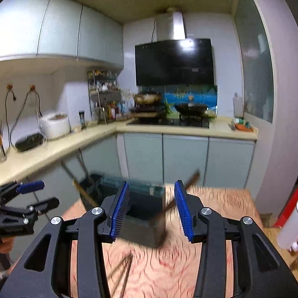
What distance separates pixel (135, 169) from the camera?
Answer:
~133.9 cm
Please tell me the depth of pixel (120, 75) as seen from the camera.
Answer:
~161.7 cm
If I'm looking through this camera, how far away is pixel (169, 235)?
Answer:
~33.0 cm
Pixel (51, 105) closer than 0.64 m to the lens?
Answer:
No
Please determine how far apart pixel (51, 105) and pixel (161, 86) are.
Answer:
~123.4 cm
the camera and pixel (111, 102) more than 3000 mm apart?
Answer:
No
